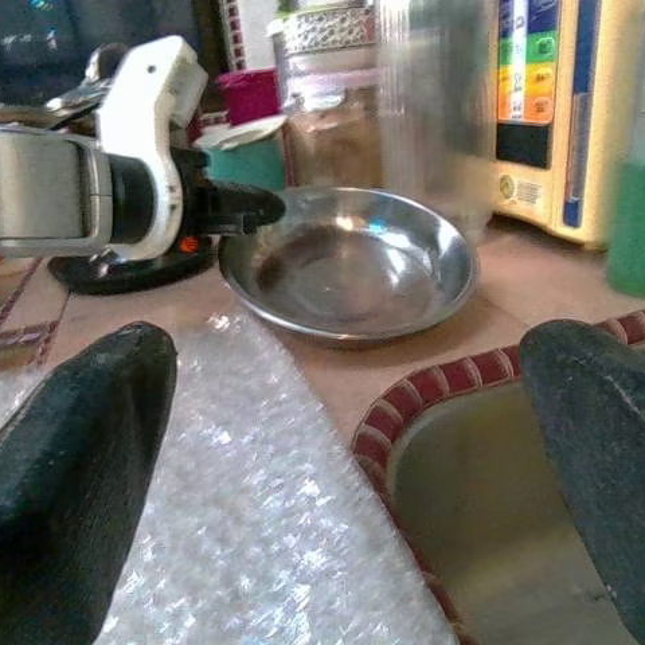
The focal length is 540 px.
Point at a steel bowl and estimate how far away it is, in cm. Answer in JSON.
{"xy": [359, 268], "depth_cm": 38.2}
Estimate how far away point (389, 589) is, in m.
0.143
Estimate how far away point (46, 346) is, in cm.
36.9
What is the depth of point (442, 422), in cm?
27.4
